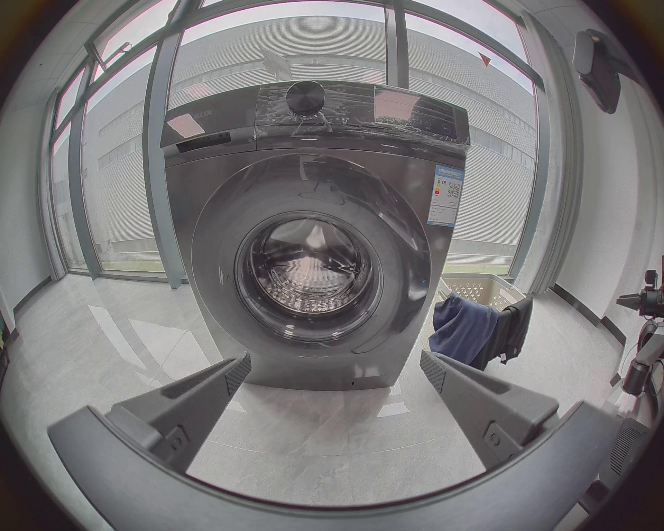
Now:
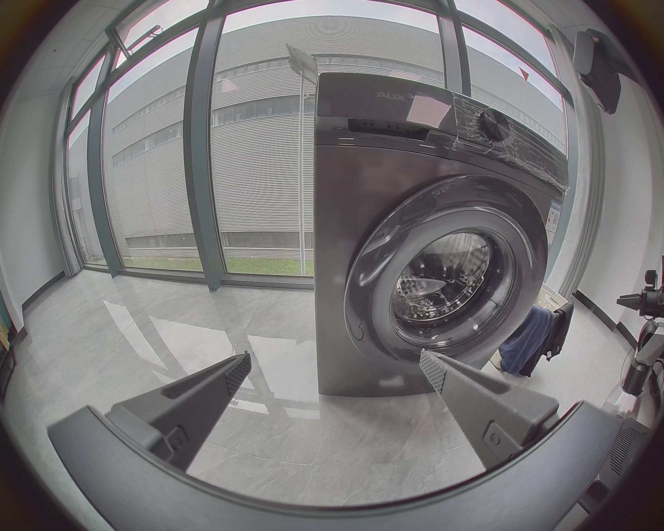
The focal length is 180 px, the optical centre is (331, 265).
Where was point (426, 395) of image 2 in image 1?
[342, 392]
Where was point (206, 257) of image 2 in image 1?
[166, 258]
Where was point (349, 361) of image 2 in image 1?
[239, 347]
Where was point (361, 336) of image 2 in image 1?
[224, 320]
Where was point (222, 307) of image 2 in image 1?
[178, 303]
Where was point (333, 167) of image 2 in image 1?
[174, 182]
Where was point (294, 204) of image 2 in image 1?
hidden
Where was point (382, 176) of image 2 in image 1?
[203, 182]
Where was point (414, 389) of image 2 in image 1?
[323, 384]
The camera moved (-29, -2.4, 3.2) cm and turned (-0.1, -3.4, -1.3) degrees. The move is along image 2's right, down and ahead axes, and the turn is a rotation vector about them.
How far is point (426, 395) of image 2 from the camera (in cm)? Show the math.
In image 1: (342, 392)
Lens distortion: too large to triangulate
Depth ≈ 53.1 cm
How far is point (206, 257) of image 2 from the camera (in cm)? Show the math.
In image 1: (166, 258)
Lens distortion: too large to triangulate
Depth ≈ 100.2 cm
